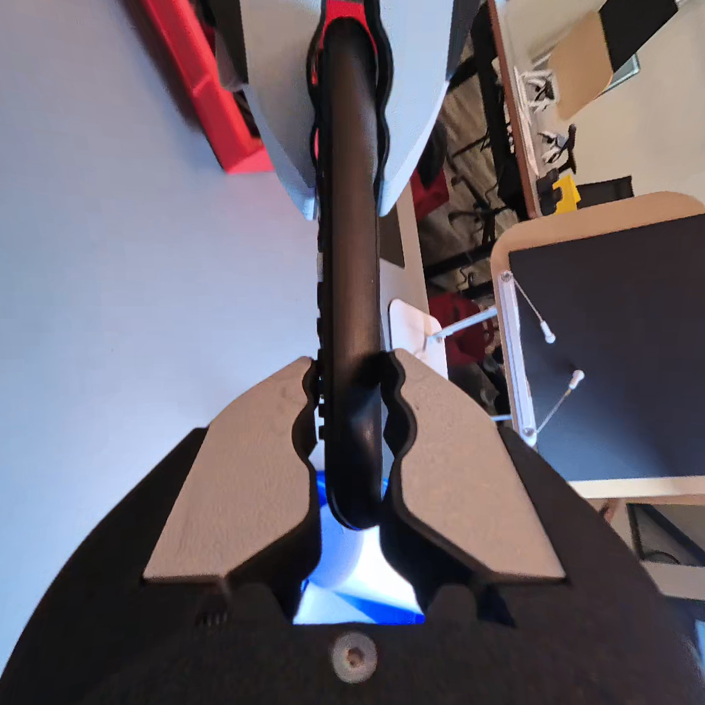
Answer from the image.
Camera distance of the point at (676, 541)? A rough figure will do.
approximately 3.67 meters
Camera distance of the point at (148, 59)? A rough figure will do.
approximately 0.35 meters
Camera distance of the point at (371, 557)? A rough figure will do.
approximately 0.31 meters
Camera distance of the point at (376, 509)? A rough figure will do.
approximately 0.12 meters
Camera distance of the point at (82, 595)? A rough figure will do.
approximately 0.06 meters
